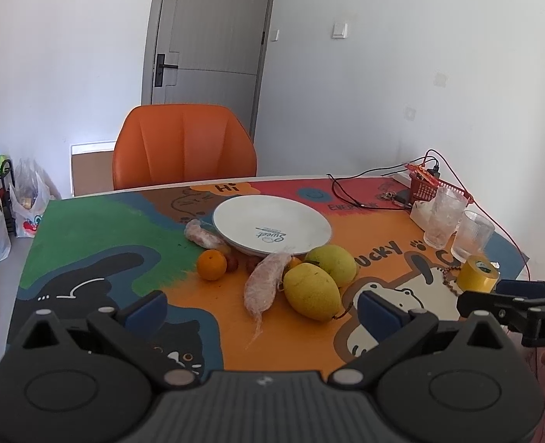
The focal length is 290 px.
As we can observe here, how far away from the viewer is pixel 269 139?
202.9 cm

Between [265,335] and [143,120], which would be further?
[143,120]

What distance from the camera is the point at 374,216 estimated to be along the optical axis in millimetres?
673

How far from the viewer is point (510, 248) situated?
0.652m

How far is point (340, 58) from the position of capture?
1.304m

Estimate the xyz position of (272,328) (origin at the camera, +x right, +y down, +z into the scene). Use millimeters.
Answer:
(1, 129, 329)

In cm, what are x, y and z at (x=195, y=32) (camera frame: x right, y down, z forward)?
(-52.3, -131.1, 162.5)

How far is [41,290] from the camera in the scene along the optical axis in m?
0.294

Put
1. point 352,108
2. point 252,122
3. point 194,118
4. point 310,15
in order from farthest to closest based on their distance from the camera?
point 252,122, point 310,15, point 352,108, point 194,118

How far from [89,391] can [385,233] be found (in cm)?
62.9

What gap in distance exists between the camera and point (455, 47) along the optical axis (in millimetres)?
764

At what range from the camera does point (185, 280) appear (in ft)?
1.251

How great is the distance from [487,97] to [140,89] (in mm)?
1933

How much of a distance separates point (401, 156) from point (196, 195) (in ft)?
2.894

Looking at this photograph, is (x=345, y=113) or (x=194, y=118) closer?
(x=194, y=118)

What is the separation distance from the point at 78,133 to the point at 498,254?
225.8 centimetres

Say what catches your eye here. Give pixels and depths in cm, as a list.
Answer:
- white plate [272, 225]: 54.0 cm
- table [86, 234]: 42.9 cm
- small reddish fruits [232, 263]: 40.6 cm
- orange chair [184, 148]: 91.4 cm
- grey door [209, 36]: 169.2 cm

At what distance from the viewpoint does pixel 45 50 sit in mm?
1147
